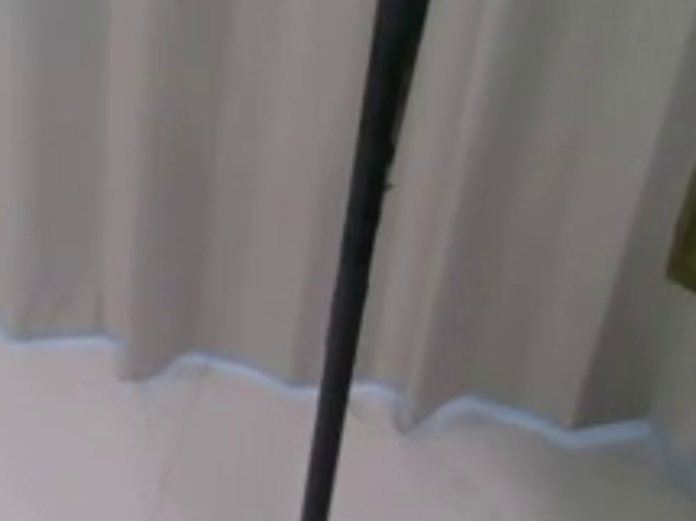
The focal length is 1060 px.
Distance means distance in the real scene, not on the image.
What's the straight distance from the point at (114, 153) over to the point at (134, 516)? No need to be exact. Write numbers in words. forty-nine centimetres
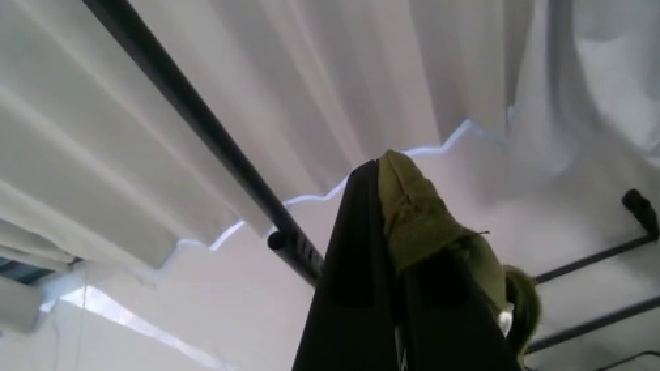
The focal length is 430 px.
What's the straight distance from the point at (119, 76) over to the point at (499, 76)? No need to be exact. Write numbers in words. ninety-two centimetres
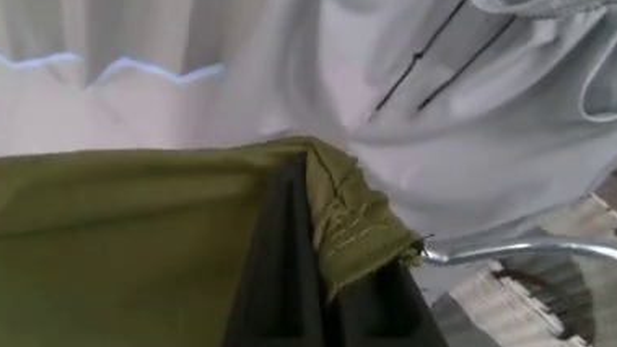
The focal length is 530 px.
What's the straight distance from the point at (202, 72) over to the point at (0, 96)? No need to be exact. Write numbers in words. fifty-one centimetres
